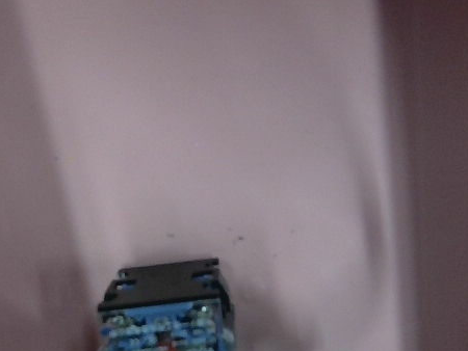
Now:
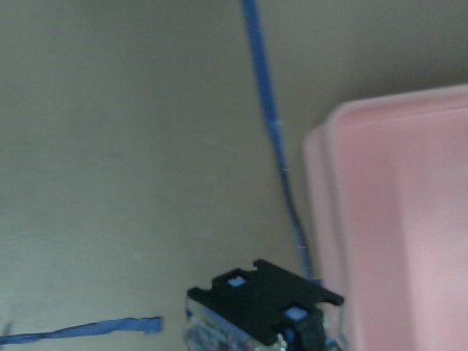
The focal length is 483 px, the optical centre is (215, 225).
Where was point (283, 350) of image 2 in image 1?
moved
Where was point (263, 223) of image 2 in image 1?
out of view
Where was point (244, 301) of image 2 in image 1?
moved
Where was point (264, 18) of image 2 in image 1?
out of view
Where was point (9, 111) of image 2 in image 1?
out of view
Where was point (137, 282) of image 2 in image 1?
out of view
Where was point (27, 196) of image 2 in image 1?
out of view
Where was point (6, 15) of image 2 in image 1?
out of view
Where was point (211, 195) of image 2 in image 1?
out of view
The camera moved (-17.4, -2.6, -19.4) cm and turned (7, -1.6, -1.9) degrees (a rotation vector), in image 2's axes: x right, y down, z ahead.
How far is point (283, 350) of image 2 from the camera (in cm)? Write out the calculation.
Same point in image 1: it moved, so can't triangulate
Estimated depth ≈ 11.7 cm
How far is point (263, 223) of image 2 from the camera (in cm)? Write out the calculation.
Same point in image 1: out of view, so can't triangulate
Estimated depth ≈ 33.1 cm
